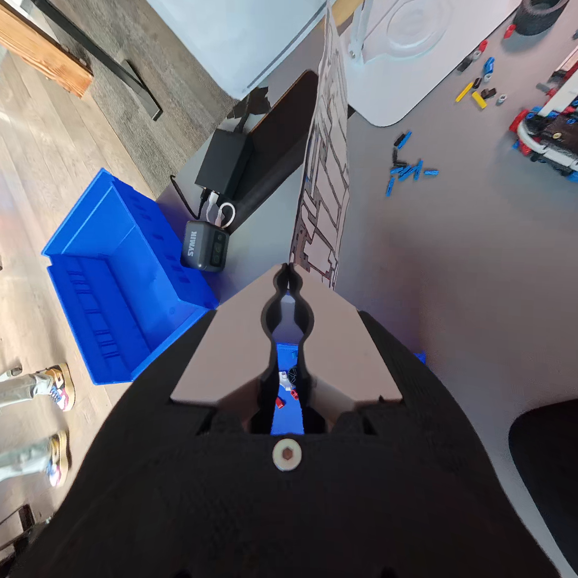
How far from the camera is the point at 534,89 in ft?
0.912

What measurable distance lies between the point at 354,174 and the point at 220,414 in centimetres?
36.7

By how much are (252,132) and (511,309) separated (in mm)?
454

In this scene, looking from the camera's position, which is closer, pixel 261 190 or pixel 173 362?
pixel 173 362

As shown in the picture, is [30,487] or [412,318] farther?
[30,487]

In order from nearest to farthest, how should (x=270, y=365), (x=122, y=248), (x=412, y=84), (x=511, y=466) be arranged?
(x=270, y=365) → (x=511, y=466) → (x=412, y=84) → (x=122, y=248)

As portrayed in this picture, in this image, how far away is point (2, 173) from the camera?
7.087ft

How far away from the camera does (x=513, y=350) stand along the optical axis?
27.3 centimetres

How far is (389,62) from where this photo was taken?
334mm

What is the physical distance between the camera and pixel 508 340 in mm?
275

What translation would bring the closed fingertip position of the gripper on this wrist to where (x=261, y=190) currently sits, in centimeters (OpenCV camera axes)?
(-4.6, -15.0, 25.2)

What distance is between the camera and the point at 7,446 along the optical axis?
191.8cm

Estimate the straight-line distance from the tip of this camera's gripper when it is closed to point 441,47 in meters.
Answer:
0.389

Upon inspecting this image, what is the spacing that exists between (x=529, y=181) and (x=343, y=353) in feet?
1.162

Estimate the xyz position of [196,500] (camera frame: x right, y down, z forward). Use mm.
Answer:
(-17, 38, 44)

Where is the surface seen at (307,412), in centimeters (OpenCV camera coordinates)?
(2.6, 17.5, 34.3)

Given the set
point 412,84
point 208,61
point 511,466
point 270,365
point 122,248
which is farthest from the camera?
point 122,248

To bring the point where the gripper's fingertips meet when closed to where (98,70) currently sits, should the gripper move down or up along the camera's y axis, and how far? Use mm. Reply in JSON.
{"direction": "up", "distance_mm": 1528}

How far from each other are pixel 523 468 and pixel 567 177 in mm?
313

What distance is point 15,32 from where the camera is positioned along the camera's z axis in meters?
1.385

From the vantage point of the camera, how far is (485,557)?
38 millimetres

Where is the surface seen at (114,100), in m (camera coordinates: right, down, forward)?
(-1.172, -1.267, 1.632)

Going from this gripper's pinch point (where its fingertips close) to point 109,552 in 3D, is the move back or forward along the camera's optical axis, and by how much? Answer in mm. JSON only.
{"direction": "back", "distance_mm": 114}

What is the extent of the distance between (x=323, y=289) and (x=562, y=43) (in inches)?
16.97

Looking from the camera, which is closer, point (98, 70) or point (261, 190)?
point (261, 190)

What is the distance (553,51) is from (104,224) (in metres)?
0.701

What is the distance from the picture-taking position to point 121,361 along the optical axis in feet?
1.390
